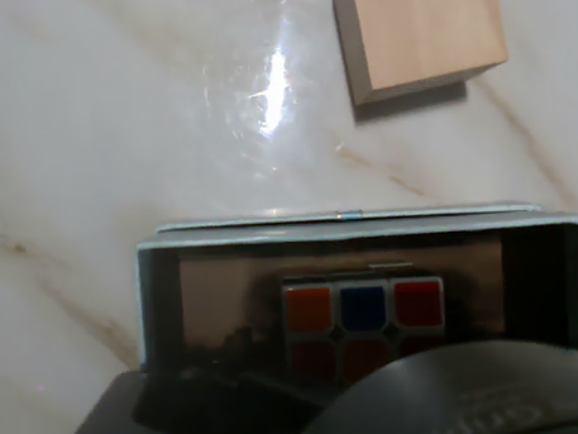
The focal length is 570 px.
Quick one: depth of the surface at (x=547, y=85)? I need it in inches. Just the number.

10.0

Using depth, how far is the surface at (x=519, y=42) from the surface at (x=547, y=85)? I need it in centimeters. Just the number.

2.2

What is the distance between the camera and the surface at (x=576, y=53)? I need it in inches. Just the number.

10.0

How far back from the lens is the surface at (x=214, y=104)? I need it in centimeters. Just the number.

25.0

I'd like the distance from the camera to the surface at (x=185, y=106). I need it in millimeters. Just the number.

250

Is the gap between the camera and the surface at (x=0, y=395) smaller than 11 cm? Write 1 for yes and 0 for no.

0

